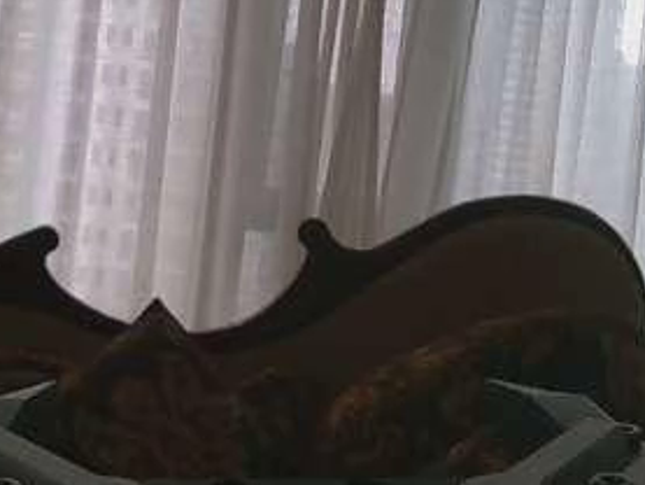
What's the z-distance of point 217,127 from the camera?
roughly 241.3 cm
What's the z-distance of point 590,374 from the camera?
roughly 176.9 cm
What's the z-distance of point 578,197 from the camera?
roughly 273.7 cm
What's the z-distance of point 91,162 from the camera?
roughly 232.9 cm
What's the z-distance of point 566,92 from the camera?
roughly 271.9 cm
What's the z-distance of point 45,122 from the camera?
roughly 228.4 cm
